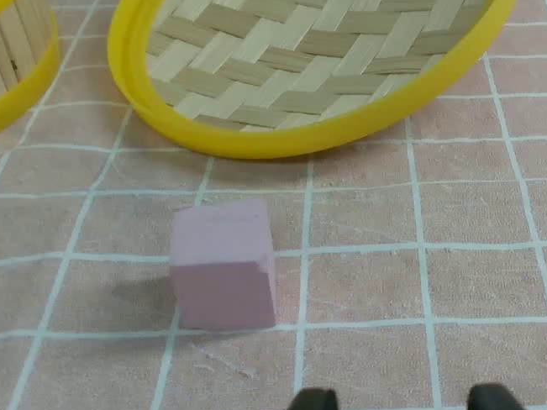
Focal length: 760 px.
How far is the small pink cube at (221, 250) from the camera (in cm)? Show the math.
Real span ≈ 4.7 cm
Edge pixels: (220, 204), (225, 330)
Span in the image = √((225 - 220)² + (330 - 204)²) = 126 px
Distance = focal length × real span / span in the image = 760 × 4.7 / 126 = 28.3 cm
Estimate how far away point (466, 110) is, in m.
0.395
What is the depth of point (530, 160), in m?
0.360
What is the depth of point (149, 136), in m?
0.382
